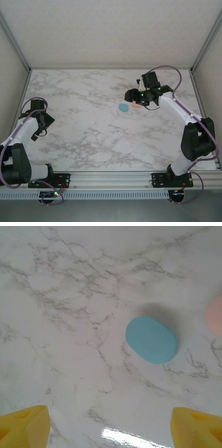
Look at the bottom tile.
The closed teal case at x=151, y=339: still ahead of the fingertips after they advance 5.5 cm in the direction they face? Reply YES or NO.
YES
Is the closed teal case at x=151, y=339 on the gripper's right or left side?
right
